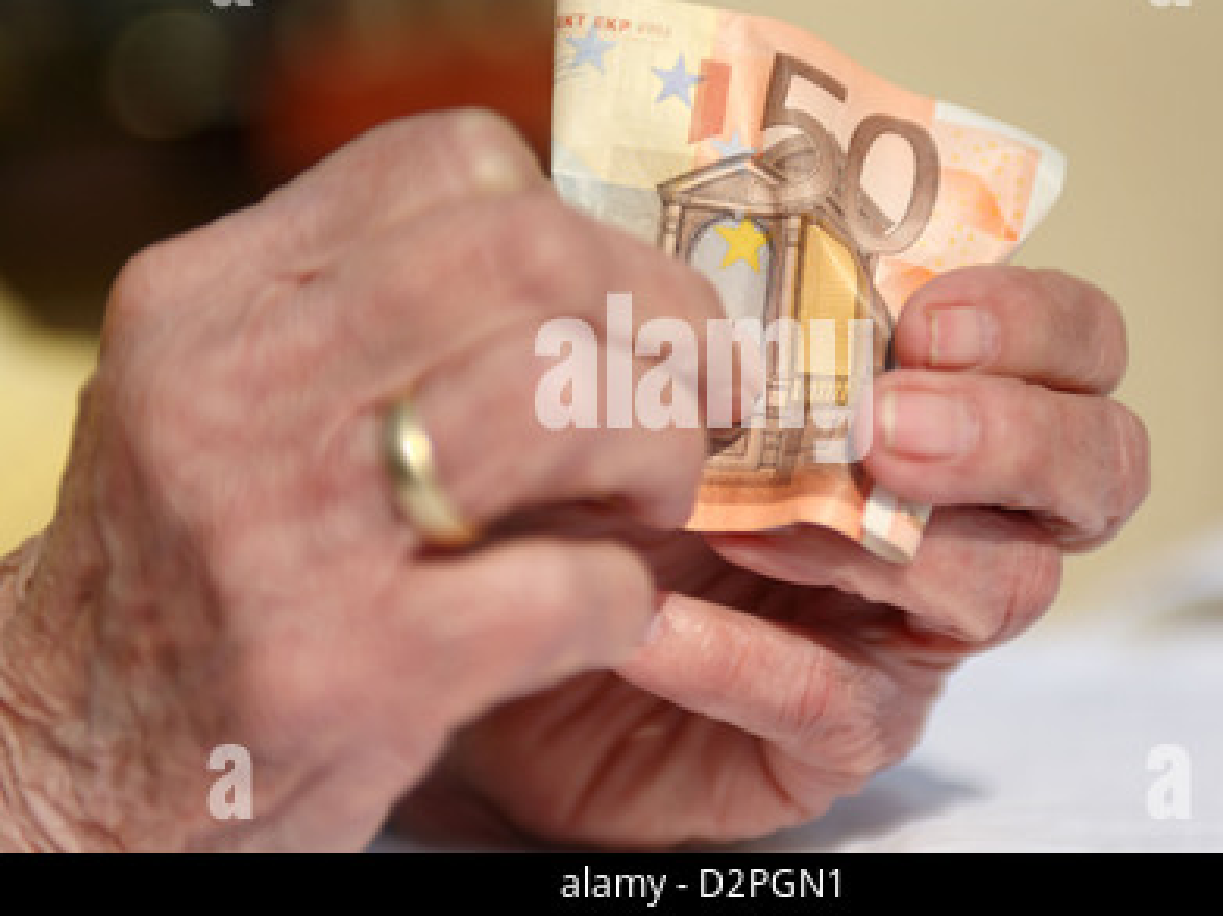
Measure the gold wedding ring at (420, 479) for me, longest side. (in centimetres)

About 1.8 centimeters

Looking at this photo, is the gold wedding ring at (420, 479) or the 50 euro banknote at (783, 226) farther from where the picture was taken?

The 50 euro banknote

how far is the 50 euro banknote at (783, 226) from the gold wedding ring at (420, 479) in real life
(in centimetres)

About 10.3 centimeters

